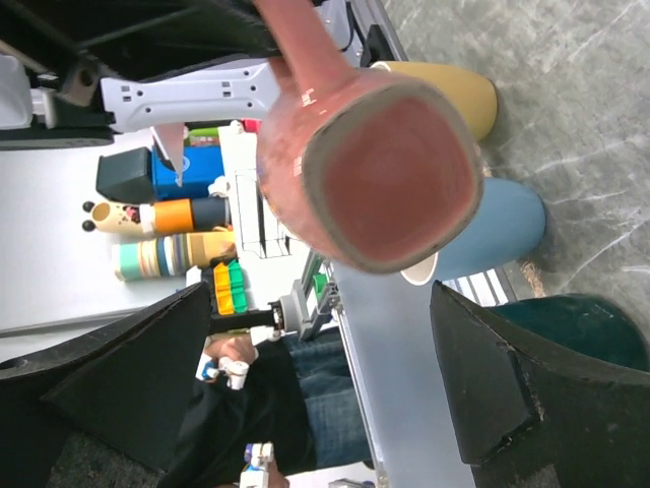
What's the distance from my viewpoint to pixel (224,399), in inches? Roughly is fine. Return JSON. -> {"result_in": 39}
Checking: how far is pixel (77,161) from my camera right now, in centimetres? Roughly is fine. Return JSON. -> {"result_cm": 273}
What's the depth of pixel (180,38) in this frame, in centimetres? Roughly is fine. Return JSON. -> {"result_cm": 15}
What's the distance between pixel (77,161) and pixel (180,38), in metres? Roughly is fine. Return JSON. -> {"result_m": 3.14}
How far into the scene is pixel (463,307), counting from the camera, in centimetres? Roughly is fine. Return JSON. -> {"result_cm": 11}
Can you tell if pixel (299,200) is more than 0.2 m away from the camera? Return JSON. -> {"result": false}
